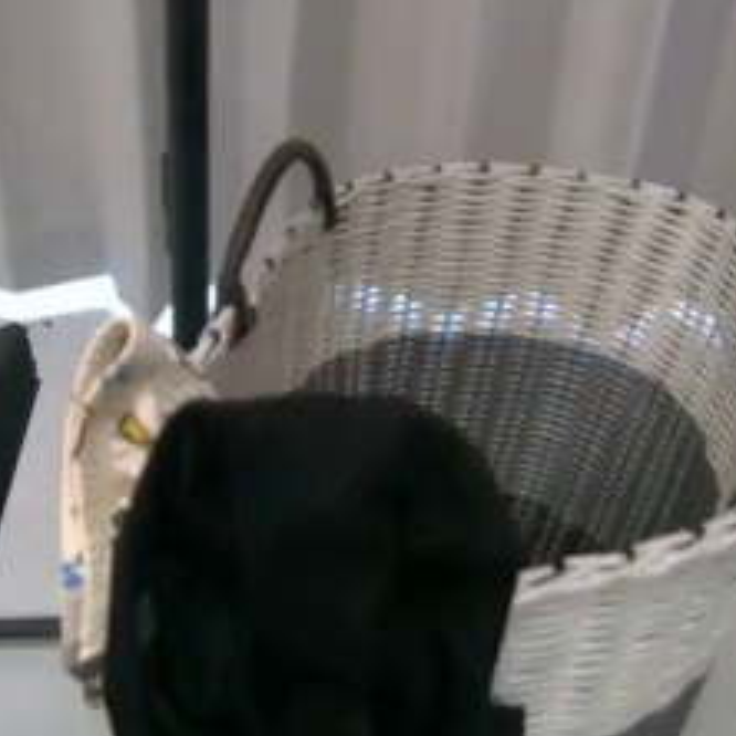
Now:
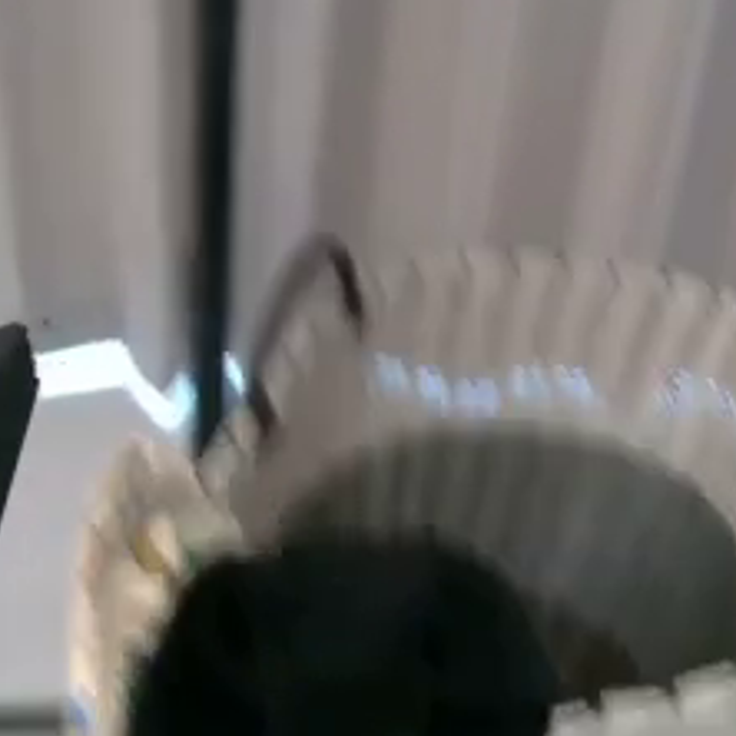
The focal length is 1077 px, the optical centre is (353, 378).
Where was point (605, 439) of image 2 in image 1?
[574, 336]
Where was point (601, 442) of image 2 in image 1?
[571, 339]
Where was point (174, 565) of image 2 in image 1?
[155, 432]
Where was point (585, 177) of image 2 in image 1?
[560, 96]
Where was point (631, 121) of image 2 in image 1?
[605, 38]
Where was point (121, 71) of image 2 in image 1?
out of view
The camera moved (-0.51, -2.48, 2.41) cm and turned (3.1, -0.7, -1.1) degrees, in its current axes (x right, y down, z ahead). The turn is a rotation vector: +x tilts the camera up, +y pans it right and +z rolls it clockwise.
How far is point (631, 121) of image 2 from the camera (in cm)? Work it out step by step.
Same point in image 1: (605, 38)
Lens distortion: small
Corrected for the turn = (605, 38) rotated by (-3.1, 0.7, 1.1) degrees = (621, 105)
Shift in y = 105 - 121 = -16 px
Pixels from centre = 105 - 378 = -273 px
Depth = (focal length × move down - pixels from centre × move ahead) / shift = (1077 × (-2.48) - (-273) × 2.41) / (-16) = (-2670.96 - (-657.93)) / (-16) = -2013.03 / (-16) = 125.8 cm
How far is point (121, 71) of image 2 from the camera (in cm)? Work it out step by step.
Same point in image 1: out of view, so can't triangulate
Depth ≈ 119.2 cm
